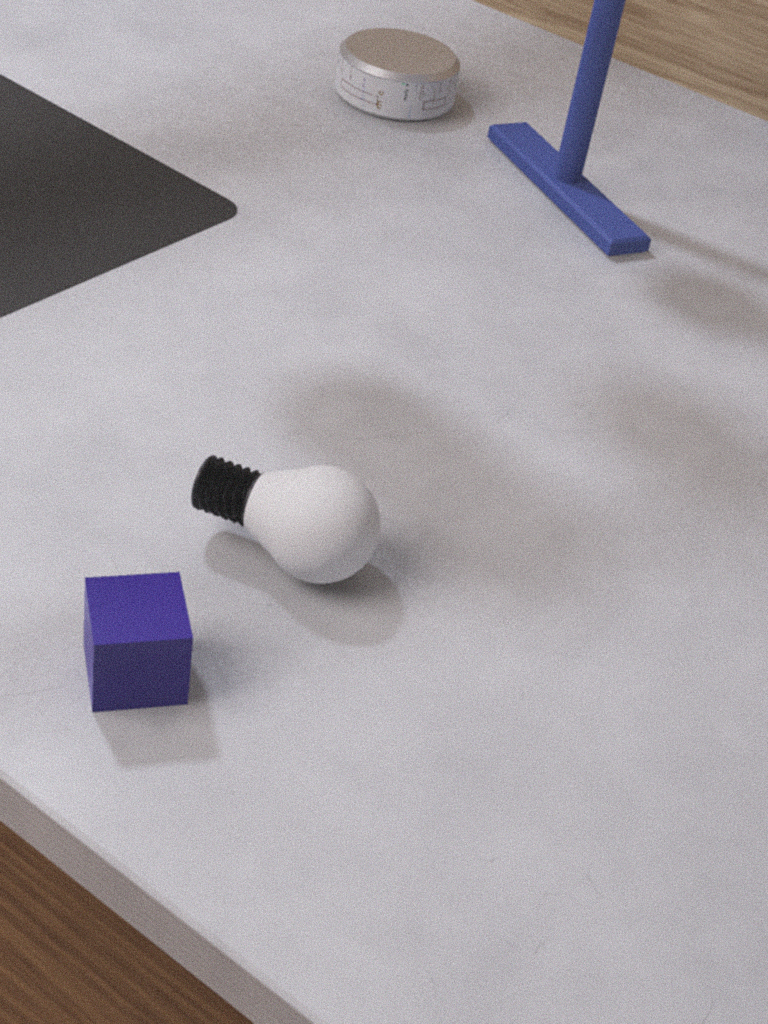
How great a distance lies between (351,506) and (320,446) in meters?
0.110

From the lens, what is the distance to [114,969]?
1.511m

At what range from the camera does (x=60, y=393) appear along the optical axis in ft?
2.369

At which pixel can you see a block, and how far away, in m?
(137, 641), 0.550 m

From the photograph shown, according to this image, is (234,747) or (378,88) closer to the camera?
(234,747)

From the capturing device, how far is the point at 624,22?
113.9cm

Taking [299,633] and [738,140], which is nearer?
[299,633]

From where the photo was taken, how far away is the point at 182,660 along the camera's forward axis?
0.562 metres

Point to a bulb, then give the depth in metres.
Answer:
(296, 515), 0.612 metres

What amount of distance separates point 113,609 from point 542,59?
728 millimetres

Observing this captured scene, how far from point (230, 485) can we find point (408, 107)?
0.462 m

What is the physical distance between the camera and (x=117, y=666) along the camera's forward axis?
1.823ft

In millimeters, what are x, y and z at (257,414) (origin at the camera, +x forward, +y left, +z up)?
(732, 63, 48)

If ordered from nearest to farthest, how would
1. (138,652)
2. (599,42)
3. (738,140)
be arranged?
(138,652) → (599,42) → (738,140)

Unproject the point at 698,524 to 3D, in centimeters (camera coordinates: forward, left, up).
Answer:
(71.4, -15.2, -0.6)

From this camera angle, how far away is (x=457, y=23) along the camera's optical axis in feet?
3.831

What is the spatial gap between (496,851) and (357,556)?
141 millimetres

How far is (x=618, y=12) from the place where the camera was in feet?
2.887

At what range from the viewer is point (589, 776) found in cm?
58.0
